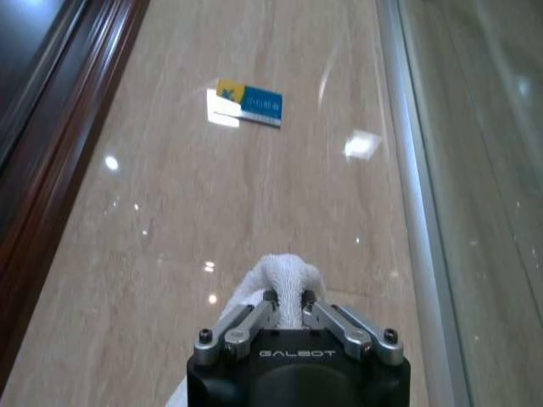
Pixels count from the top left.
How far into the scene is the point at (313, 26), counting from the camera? 63.0 cm.
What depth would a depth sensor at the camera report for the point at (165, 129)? 45.4 cm.
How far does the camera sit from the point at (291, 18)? 62.4 cm.
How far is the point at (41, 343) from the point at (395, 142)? 60.4 cm.
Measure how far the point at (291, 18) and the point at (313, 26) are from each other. 5.3 cm.
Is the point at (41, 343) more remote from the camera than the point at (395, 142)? No.
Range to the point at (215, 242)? 40.0 cm.
